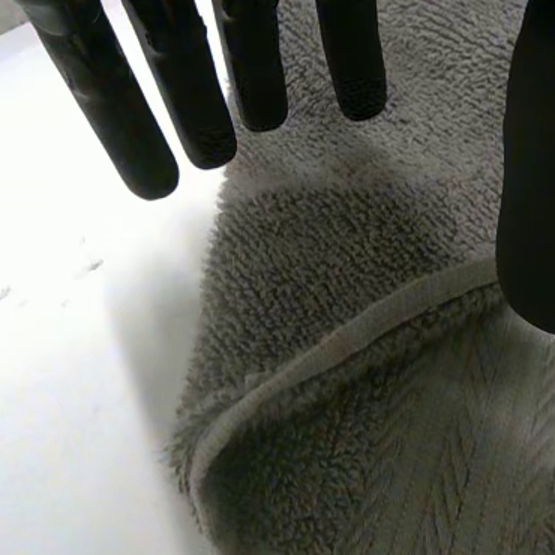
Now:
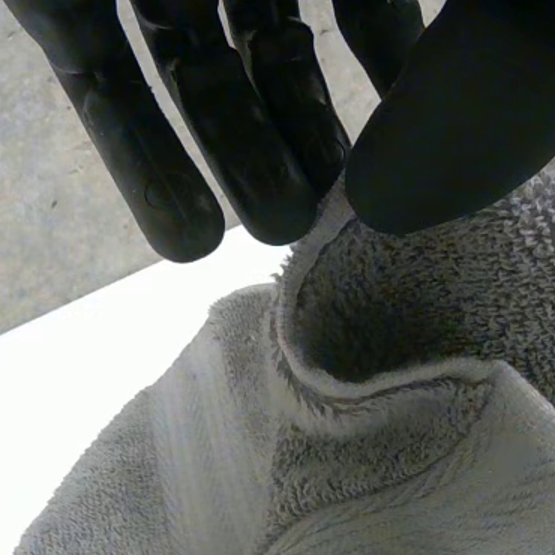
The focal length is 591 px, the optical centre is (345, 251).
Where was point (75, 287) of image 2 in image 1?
[17, 13]
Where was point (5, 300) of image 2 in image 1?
out of view
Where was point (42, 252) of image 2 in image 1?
out of view
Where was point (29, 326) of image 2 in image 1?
out of view
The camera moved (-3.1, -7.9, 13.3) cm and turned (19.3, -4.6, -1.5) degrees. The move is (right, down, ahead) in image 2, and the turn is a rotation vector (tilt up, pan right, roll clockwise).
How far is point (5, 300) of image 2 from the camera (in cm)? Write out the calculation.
Same point in image 1: out of view, so can't triangulate
Depth ~ 59.6 cm
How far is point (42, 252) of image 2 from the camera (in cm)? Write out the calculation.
Same point in image 1: out of view, so can't triangulate
Depth ~ 60.2 cm
